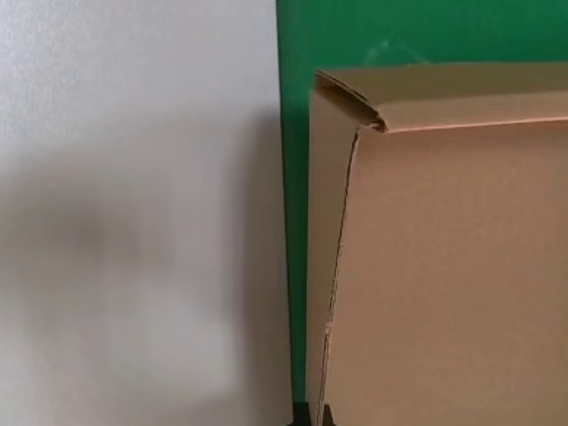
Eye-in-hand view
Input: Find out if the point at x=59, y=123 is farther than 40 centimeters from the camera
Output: nope
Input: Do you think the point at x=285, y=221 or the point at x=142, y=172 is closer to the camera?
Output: The point at x=142, y=172 is closer.
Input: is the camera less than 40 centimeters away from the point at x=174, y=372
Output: yep
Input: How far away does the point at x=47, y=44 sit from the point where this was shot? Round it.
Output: About 17 centimeters from the camera.
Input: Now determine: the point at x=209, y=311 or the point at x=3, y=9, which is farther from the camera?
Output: The point at x=209, y=311 is deeper.
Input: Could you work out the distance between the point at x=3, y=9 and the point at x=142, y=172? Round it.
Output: About 6 centimeters apart.
